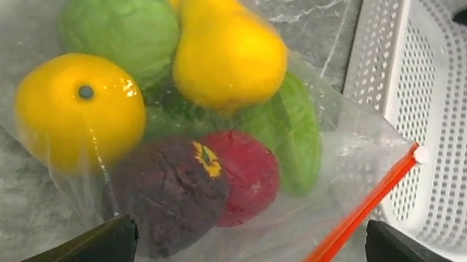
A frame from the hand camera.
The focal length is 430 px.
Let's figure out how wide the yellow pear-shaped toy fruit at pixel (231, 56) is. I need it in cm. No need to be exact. 7cm
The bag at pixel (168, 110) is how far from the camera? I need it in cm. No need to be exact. 25cm
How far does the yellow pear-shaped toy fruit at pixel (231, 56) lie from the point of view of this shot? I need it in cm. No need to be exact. 25cm
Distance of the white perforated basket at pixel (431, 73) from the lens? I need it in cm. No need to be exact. 59cm
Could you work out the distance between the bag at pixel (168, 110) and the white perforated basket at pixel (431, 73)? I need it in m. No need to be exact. 0.46m
